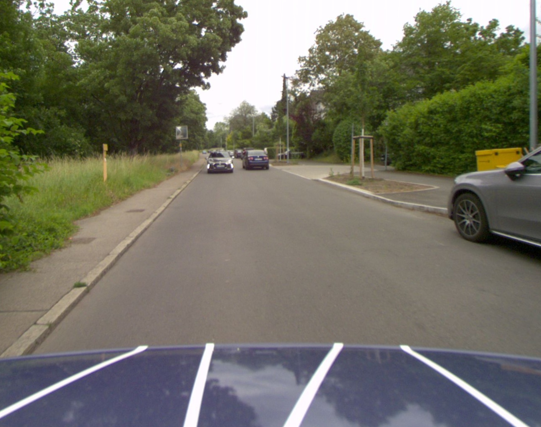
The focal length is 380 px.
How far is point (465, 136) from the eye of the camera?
55.4ft

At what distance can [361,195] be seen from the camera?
40.8 feet

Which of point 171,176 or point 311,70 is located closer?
point 171,176

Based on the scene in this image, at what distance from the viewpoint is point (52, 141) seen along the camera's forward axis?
2613cm

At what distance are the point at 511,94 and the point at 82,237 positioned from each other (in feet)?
48.3

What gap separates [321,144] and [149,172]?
23.9 meters

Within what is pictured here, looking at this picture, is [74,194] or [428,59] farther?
[428,59]

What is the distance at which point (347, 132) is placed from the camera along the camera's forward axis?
30.7 meters

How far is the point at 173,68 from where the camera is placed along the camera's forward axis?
80.0ft

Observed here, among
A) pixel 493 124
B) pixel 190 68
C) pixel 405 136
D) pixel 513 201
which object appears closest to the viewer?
pixel 513 201

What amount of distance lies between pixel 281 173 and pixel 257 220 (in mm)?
15681

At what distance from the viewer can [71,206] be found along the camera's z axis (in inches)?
351

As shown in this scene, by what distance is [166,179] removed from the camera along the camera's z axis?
757 inches

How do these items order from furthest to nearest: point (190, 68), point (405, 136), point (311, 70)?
1. point (311, 70)
2. point (190, 68)
3. point (405, 136)

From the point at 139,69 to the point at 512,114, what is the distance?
19.8 meters

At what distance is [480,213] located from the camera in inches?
235

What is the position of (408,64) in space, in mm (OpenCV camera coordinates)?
(10904, -12169, 31437)

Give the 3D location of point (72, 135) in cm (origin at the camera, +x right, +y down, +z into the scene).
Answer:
(-1472, -562, 2567)

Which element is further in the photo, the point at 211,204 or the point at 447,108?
the point at 447,108

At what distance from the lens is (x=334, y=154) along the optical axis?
1553 inches

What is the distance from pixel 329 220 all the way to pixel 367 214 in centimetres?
126

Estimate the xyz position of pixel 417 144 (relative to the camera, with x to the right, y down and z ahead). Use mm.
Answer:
(7021, -3499, 19812)

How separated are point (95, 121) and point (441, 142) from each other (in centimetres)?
3397
